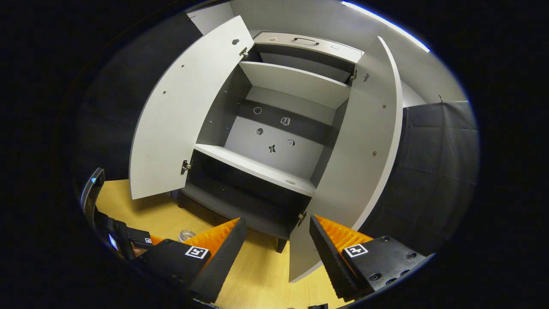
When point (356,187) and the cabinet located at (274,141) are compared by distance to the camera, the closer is point (356,187).
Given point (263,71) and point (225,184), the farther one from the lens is point (225,184).
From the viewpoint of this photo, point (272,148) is 671 mm away.
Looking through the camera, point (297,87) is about 554 mm away.
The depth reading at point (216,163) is 678 mm.
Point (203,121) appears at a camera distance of 444 mm.
